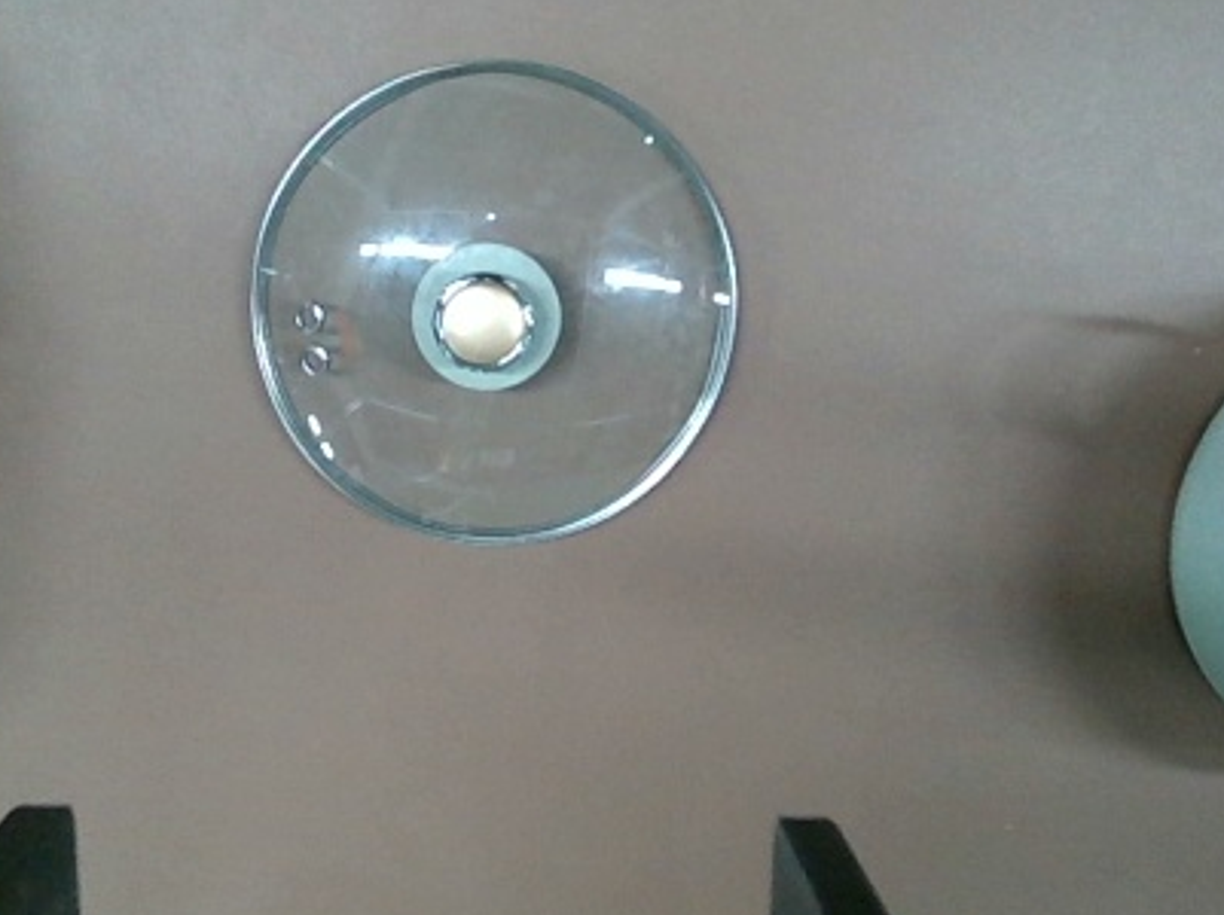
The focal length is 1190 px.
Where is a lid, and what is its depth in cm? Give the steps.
Position in the image: (496, 260)
Edges: (254, 301), (734, 301)
Size in pixels = 734 - 254 = 480 px
Actual size ≈ 24.1 cm
Distance = focal length × actual size / size in pixels = 1190 × 24.1 / 480 = 59.7 cm
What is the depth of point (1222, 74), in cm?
56.5
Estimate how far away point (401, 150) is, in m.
0.582
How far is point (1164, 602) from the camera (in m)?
0.614
